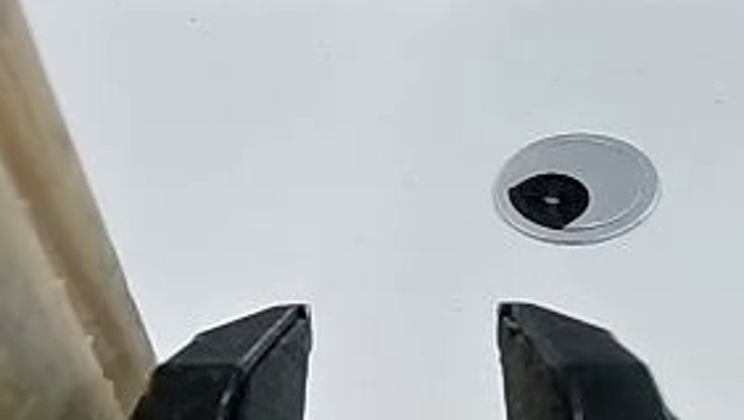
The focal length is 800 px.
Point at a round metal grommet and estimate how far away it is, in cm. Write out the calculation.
Pixel: (581, 188)
Edge pixels: (497, 188), (658, 188)
Span in the image = 658 - 497 = 161 px
True span: about 5.8 cm
Distance = focal length * true span / span in the image = 800 * 5.8 / 161 = 28.8 cm
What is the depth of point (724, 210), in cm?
27.3
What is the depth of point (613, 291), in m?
0.26
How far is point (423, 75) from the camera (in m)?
0.36
